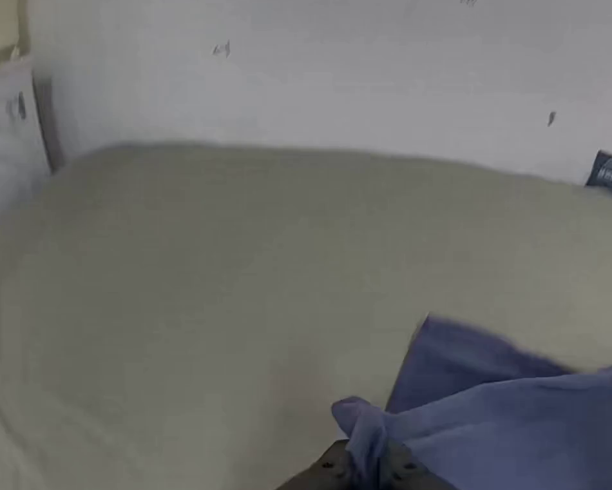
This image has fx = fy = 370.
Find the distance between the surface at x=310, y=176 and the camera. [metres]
Close to 0.828 m.
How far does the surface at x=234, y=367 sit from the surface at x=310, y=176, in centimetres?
approx 53.8 cm
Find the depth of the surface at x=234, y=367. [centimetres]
Depth: 38.2 cm.
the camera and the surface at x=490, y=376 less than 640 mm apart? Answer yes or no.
yes
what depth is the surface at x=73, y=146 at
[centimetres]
110.5 cm from the camera.
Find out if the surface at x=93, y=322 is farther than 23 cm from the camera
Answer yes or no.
yes
